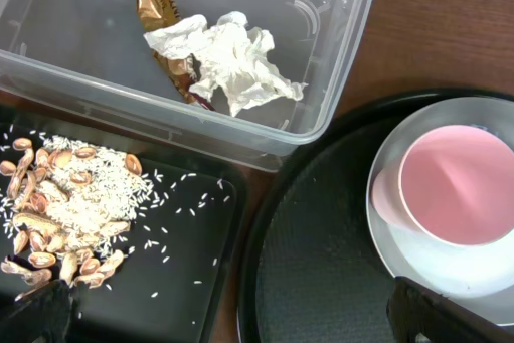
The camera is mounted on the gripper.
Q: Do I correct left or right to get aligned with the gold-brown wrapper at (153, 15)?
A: Left.
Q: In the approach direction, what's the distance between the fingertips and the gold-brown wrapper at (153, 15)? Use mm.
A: 267mm.
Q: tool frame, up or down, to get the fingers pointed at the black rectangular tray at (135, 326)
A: Down.
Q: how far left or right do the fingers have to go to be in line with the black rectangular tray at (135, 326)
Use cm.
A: Left by 8cm.
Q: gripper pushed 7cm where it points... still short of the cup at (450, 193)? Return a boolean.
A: True
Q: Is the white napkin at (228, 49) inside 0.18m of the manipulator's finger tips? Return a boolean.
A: False
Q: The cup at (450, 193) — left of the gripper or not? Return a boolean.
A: False
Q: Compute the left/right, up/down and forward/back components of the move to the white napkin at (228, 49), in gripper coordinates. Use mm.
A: Left by 3mm / up by 51mm / forward by 219mm.
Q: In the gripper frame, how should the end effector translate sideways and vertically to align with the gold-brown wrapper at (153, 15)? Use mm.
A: Left by 74mm / up by 77mm.
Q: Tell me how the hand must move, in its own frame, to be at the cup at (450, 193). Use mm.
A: Right by 165mm / down by 45mm / forward by 146mm.
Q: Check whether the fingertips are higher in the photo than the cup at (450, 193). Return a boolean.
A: False.
